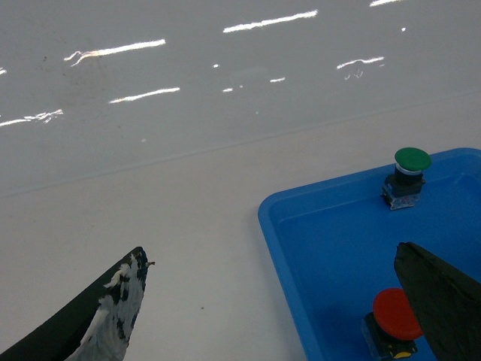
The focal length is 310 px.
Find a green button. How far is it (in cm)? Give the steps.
Location: (413, 159)
Edge pixels: (395, 159), (431, 159)
Span in the image = 431 - 395 = 36 px
True span ≈ 3.8 cm
Distance from the camera = focal length · true span / span in the image = 310 · 3.8 / 36 = 32.7 cm
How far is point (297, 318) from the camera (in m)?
0.269
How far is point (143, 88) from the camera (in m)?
0.478
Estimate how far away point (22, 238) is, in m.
0.420
